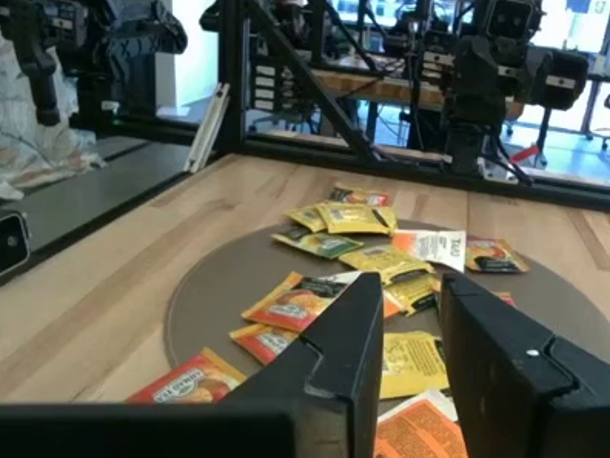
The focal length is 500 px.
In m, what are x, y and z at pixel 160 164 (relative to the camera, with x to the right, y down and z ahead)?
(-0.207, -0.096, 0.767)

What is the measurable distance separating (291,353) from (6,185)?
3078mm

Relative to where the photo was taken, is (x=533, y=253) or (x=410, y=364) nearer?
(x=410, y=364)

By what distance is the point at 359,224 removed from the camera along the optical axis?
0.546 m

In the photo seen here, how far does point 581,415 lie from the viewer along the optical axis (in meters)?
0.051

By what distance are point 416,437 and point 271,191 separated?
0.425 meters

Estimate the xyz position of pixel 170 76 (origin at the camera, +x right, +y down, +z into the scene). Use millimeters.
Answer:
(-929, -1073, 3639)

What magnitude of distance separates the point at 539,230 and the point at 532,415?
1.971ft

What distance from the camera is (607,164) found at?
3861 millimetres

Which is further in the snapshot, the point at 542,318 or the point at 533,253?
the point at 533,253

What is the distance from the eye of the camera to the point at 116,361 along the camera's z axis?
0.354 metres

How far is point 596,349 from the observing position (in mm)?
380

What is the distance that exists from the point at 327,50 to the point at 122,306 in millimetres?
1759

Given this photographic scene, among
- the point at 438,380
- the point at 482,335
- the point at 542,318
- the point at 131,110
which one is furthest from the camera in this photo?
the point at 131,110

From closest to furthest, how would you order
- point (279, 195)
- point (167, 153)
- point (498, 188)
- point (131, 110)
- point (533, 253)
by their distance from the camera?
point (533, 253), point (279, 195), point (498, 188), point (167, 153), point (131, 110)

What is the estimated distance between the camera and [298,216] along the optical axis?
0.560 meters

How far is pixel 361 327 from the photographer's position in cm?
7.8

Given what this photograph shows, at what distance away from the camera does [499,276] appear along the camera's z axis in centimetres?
47.9

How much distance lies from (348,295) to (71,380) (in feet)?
0.985

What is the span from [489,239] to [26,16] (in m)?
0.627

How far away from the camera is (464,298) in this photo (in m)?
0.089

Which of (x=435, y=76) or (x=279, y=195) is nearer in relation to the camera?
(x=435, y=76)

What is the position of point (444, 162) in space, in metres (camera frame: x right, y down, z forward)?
(0.212, -0.101, 0.739)
